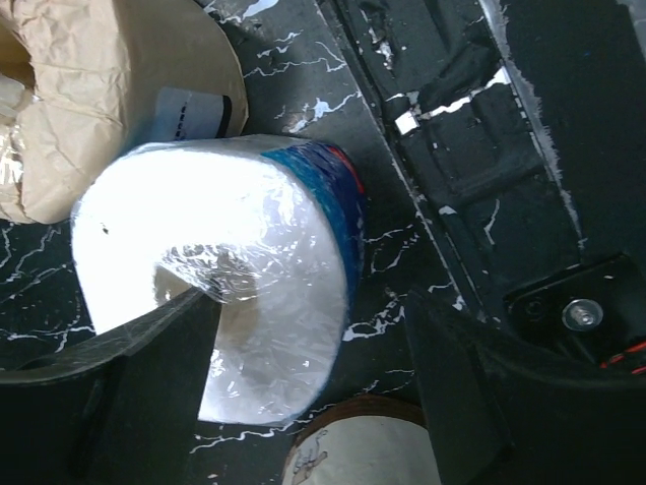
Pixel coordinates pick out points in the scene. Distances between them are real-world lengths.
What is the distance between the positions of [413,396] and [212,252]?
0.189 meters

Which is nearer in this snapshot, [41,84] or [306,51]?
[41,84]

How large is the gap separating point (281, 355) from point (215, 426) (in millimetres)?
197

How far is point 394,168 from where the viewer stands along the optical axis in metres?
0.224

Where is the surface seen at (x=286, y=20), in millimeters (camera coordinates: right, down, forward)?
(-19, -118, 211)

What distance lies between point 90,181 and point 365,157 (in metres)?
0.140

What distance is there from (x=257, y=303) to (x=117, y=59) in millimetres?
89

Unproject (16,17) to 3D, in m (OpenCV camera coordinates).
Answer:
(-0.094, -0.069, 0.120)

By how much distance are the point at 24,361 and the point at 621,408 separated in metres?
0.388

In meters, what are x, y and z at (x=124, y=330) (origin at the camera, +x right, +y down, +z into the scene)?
(-0.048, 0.021, 0.095)

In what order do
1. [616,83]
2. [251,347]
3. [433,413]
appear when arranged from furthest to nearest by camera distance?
[616,83] > [251,347] > [433,413]

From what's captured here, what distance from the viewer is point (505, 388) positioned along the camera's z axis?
0.236 feet

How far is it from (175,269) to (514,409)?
10.6 centimetres

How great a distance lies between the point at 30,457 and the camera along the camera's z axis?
56 millimetres

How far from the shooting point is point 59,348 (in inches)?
11.83

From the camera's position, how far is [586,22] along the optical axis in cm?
19.0

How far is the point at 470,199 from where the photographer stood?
22.2cm

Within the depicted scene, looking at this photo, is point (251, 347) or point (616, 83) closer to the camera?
point (251, 347)

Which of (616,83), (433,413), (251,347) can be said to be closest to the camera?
(433,413)

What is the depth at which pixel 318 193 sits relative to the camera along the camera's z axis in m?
0.128

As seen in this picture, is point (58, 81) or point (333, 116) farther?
point (333, 116)

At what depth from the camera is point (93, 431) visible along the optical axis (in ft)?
0.218

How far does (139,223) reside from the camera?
0.129m
